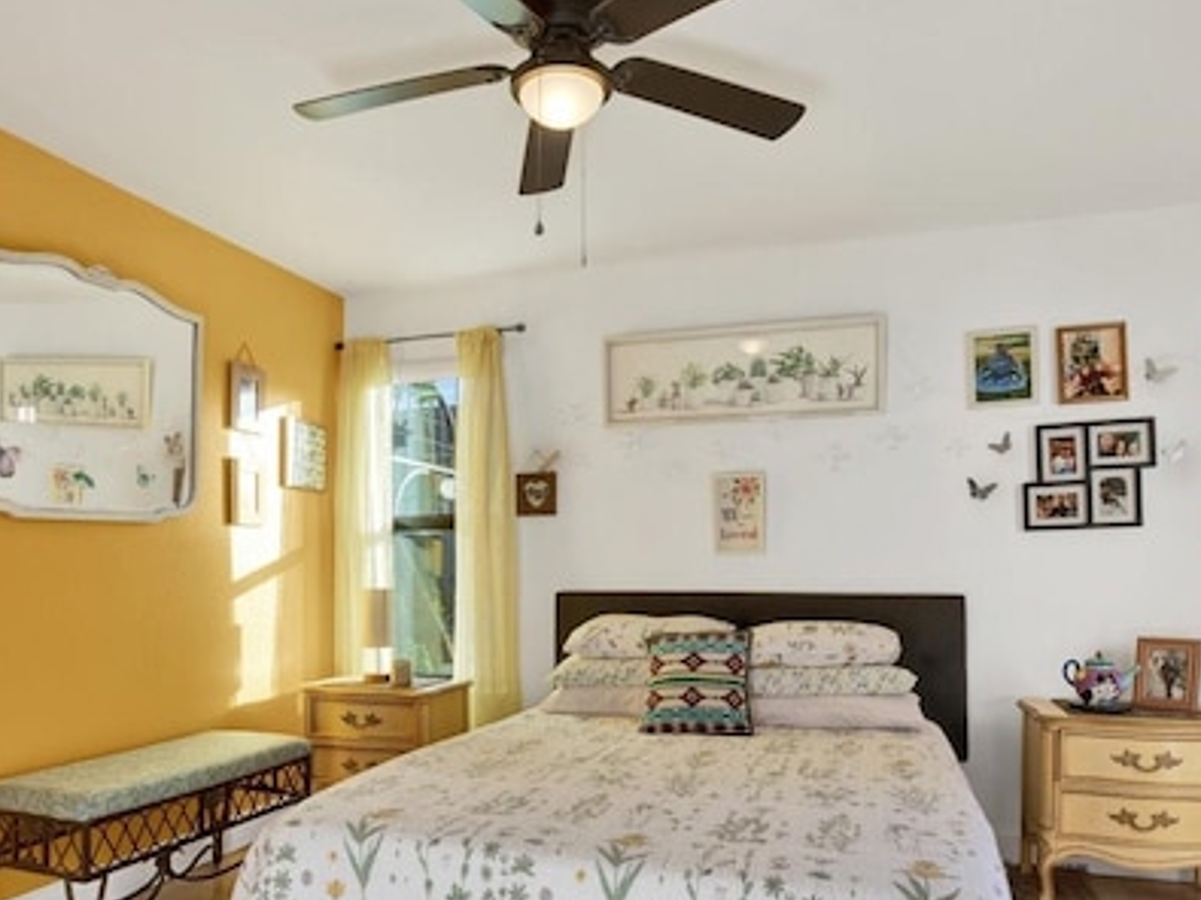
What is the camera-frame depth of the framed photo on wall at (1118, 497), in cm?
343.4
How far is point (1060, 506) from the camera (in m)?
3.49
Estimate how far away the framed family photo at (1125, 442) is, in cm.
342.2
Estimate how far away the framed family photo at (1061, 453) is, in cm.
349.0
